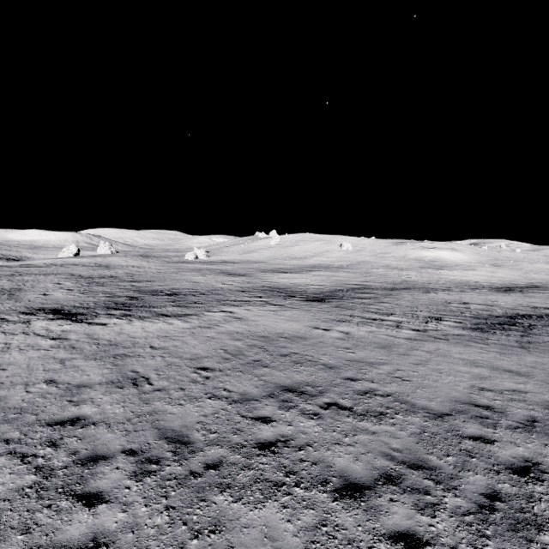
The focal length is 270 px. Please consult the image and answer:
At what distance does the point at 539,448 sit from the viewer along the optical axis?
275 inches

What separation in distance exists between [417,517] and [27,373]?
513 inches

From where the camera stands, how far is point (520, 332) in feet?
56.2

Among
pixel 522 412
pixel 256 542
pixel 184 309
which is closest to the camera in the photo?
pixel 256 542

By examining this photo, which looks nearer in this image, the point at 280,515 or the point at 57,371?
the point at 280,515

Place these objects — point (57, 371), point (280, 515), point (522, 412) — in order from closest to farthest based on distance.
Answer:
point (280, 515)
point (522, 412)
point (57, 371)

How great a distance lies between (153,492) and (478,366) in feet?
42.3

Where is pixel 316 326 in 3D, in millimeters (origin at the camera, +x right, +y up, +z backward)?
(2697, -3297, -17438)

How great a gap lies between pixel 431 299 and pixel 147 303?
1067 inches

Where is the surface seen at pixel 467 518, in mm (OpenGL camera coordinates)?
(3587, -4525, -5090)

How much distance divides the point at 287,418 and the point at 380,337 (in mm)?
9411

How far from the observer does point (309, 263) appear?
64.4 metres

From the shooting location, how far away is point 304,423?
7750mm

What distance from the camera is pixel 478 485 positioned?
5.80 meters

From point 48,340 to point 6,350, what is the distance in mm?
1564

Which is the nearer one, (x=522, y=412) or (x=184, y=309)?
(x=522, y=412)

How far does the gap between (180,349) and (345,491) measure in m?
9.54

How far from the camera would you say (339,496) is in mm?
5488

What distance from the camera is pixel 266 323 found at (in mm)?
17766

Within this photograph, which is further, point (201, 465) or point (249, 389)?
point (249, 389)

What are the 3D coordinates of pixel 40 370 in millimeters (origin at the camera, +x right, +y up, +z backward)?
(-9041, -3699, -10617)

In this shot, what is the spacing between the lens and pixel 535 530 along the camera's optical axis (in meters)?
4.89

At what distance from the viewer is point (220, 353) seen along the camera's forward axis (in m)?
12.6
